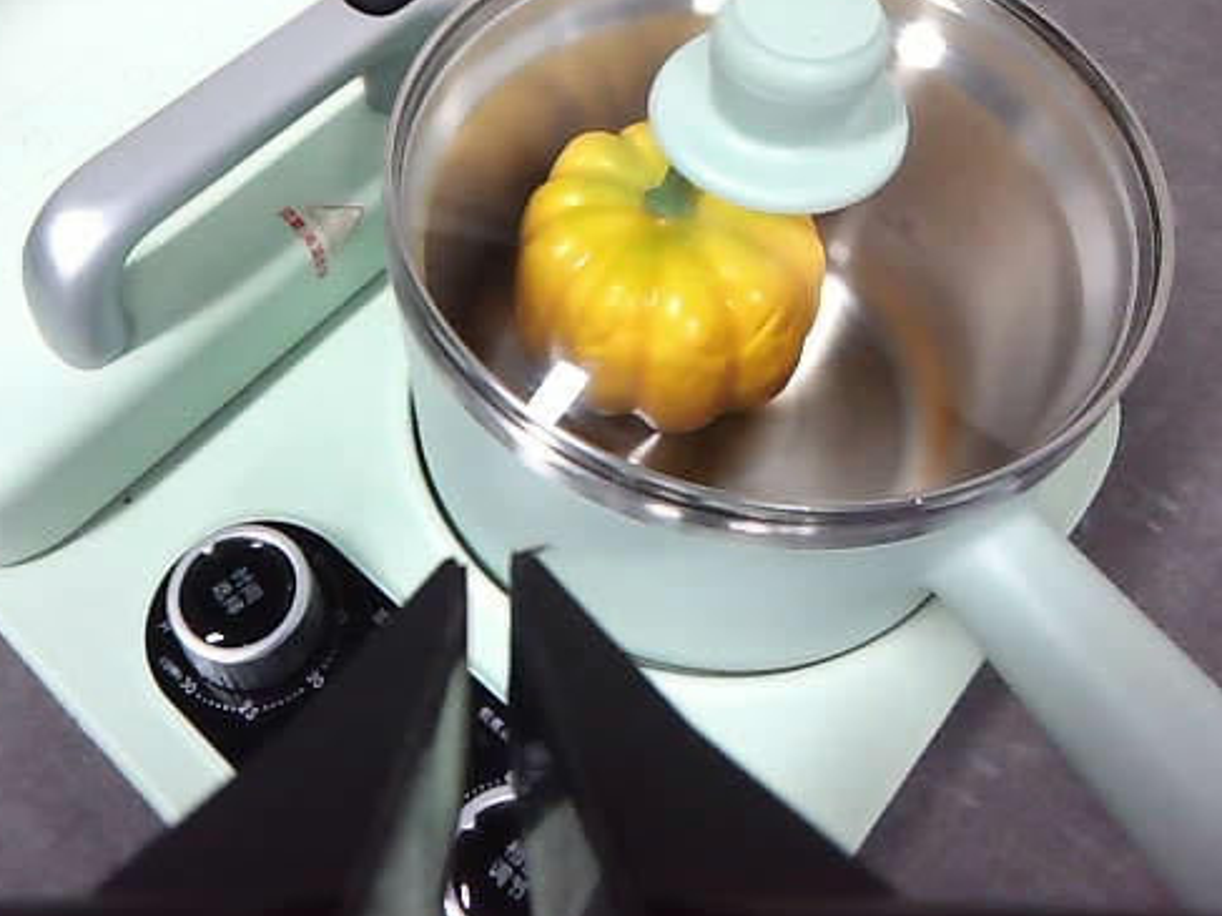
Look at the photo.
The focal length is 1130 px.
**Question:** To grasp the mint-green knob at pixel (x=779, y=111), what opening width is needed? No need to be exact.
**Answer:** Looks like 4 centimetres.

